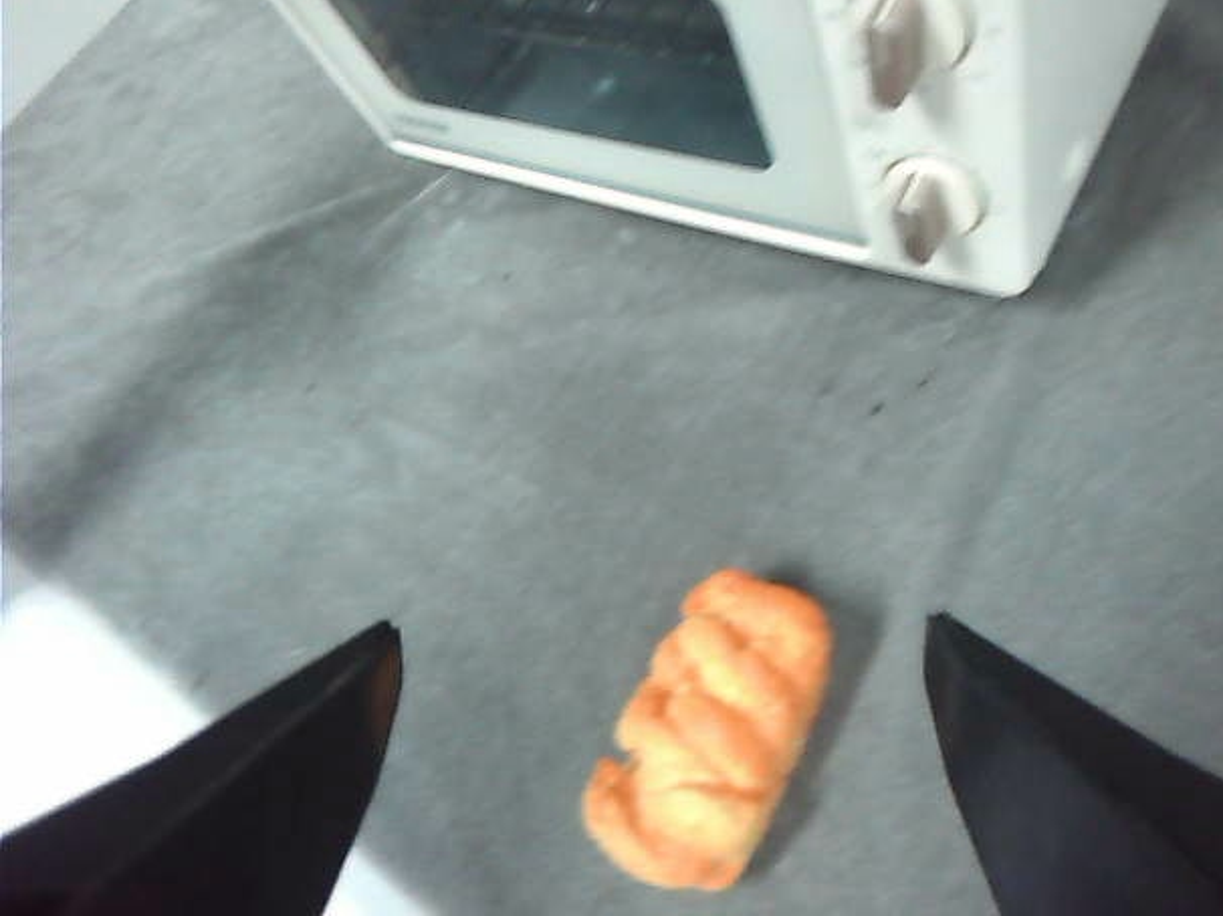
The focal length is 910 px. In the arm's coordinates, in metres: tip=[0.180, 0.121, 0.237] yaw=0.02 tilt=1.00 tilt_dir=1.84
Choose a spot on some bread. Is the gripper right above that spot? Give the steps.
Bread: at (715, 725)
Where the gripper would land: (905, 872)
Gap right in the image ≈ -0.049 m
Gap up in the image ≈ 0.040 m
Image right, in the arm's axes = (cos(yaw), sin(yaw)) = (cos(0.02), sin(0.02)) = (1.000, 0.020)
Image up, in the arm's axes = (-sin(yaw), cos(yaw)) = (-0.020, 1.000)
Move = gap right × image right + gap up × image up = -0.049 × (1.000, 0.020) + 0.040 × (-0.020, 1.000) = (-0.050, 0.039) m
Target = tip + move = (0.180, 0.121) + (-0.050, 0.039) = (0.130, 0.160) m
Length of the move = √((-0.050)² + 0.039²) = 0.063 m
Lined up (within 0.02 m)? 0.063 ≥ 0.02, so no
